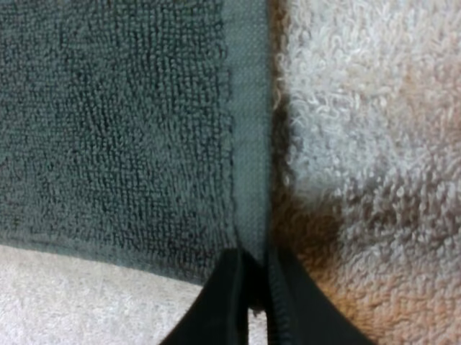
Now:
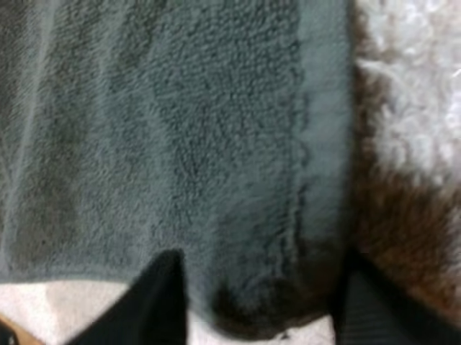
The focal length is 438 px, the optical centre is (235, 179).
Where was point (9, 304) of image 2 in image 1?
out of view
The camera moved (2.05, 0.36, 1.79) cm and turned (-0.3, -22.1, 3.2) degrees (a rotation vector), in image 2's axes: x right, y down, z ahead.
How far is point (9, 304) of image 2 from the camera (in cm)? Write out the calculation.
Match in image 1: out of view, so can't triangulate
Depth ≈ 36.9 cm
